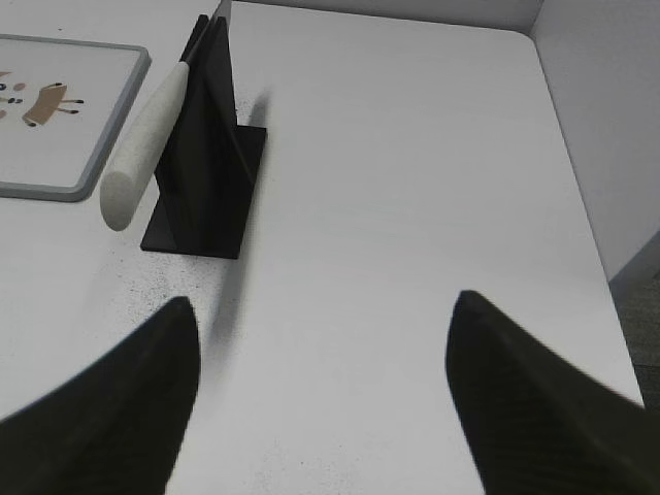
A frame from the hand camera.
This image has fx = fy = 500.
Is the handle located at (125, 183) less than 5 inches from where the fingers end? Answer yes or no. No
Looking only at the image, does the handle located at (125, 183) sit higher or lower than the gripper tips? Higher
